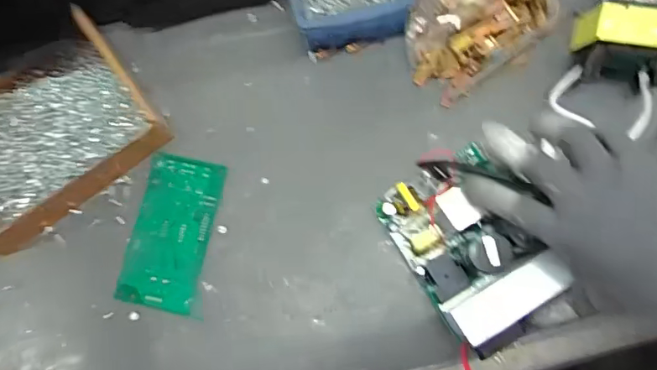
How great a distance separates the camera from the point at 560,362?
360mm

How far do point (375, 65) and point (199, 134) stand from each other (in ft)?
0.526

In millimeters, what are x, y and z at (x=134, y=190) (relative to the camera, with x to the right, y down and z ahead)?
(-161, 5, 410)

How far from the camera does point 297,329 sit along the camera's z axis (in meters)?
0.375

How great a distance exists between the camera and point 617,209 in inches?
11.03

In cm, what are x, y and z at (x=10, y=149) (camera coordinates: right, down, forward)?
(-26.7, -2.9, 41.7)

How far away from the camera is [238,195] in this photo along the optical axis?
1.319 ft

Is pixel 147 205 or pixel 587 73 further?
pixel 147 205

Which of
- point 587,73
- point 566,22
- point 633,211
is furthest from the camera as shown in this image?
point 566,22

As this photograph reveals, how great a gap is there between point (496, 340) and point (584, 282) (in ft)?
0.217

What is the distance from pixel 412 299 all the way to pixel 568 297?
0.110 metres

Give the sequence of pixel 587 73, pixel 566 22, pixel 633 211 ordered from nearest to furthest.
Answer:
pixel 633 211, pixel 587 73, pixel 566 22

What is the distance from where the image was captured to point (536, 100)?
38.8cm

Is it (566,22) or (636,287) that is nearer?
(636,287)

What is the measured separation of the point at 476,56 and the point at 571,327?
225mm

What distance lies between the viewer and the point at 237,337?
1.235 ft

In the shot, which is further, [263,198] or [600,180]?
[263,198]

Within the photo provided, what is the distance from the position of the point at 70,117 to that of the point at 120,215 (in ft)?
0.311

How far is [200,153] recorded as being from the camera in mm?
413

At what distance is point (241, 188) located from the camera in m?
0.404

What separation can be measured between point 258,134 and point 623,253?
28.0cm

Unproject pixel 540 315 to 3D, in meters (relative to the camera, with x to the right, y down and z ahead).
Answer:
(0.143, 0.088, 0.322)

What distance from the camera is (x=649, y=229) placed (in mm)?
271
